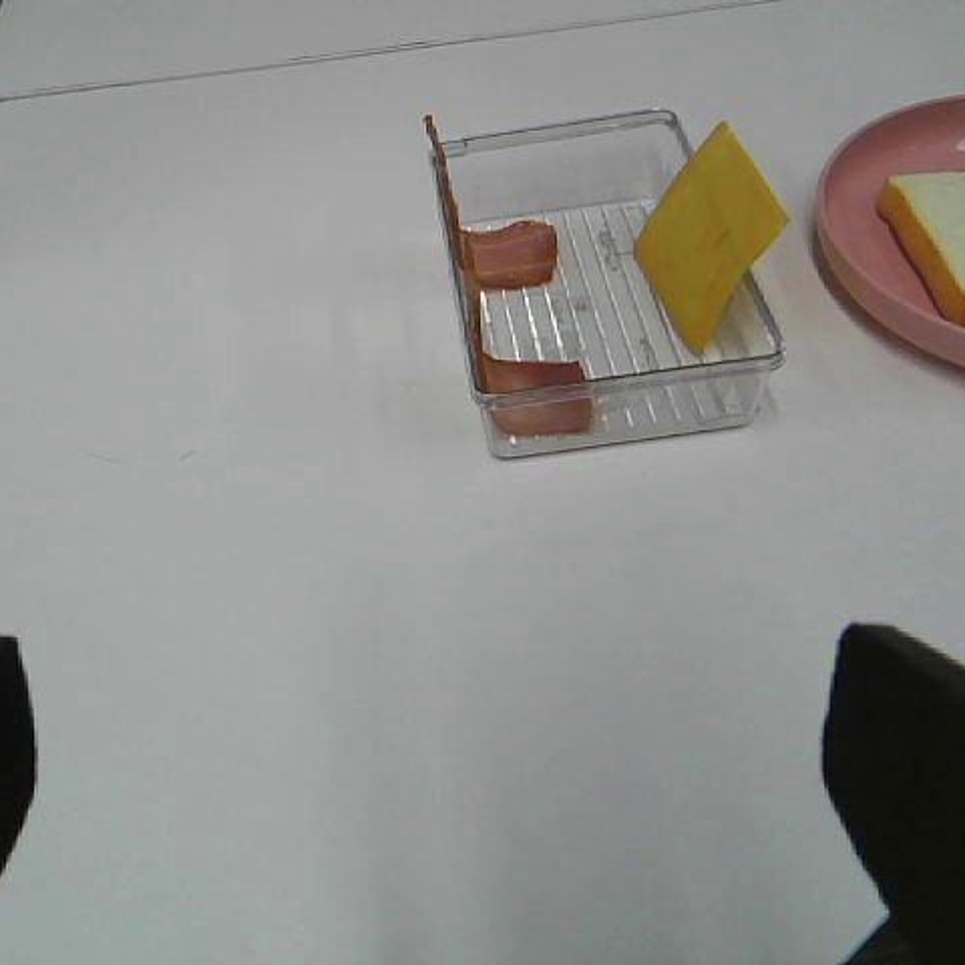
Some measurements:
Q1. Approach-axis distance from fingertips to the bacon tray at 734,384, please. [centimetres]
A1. 31.0 cm

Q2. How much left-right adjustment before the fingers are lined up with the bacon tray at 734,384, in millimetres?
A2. right 138 mm

